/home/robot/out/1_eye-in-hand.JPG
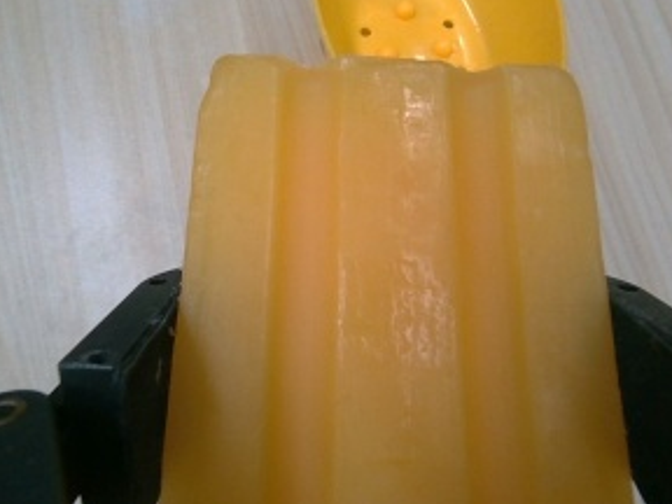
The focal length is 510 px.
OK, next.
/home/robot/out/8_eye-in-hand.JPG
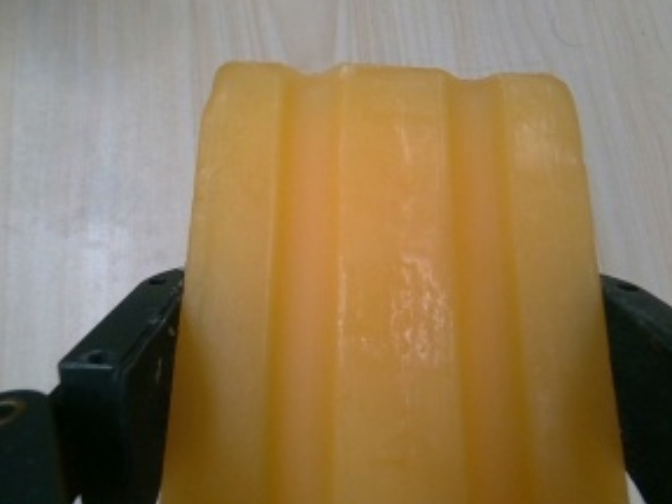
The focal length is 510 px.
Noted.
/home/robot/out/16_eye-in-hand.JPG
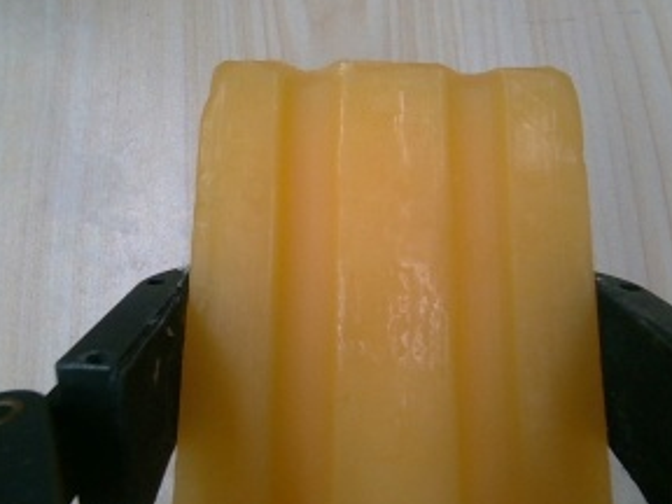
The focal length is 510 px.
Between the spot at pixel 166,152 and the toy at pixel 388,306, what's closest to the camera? The toy at pixel 388,306
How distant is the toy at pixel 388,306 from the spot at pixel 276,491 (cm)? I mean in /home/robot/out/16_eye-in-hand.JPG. Roughly 3.2 centimeters
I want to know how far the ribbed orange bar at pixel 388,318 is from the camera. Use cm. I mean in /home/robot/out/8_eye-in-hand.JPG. Roughly 7.6 centimeters
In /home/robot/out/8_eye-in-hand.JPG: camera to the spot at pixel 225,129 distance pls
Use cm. Roughly 8.5 centimeters
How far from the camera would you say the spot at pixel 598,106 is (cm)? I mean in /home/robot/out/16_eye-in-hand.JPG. Roughly 18.9 centimeters
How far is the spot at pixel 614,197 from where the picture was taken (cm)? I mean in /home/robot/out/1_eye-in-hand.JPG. Roughly 20.6 centimeters
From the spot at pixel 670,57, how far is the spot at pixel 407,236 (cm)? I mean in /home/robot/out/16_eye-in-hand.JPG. Roughly 17.7 centimeters
